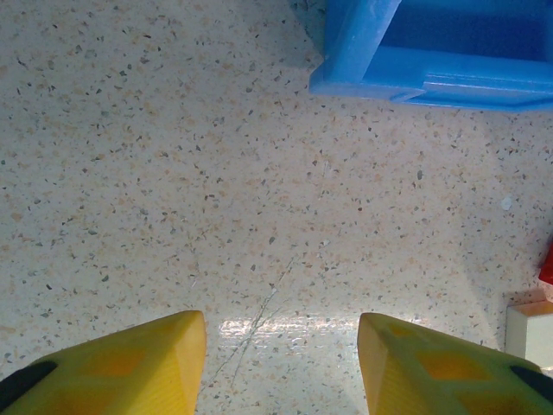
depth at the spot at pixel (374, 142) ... 19.0 centimetres
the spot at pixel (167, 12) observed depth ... 16.3 centimetres
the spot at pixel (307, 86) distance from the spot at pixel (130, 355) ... 15.3 centimetres
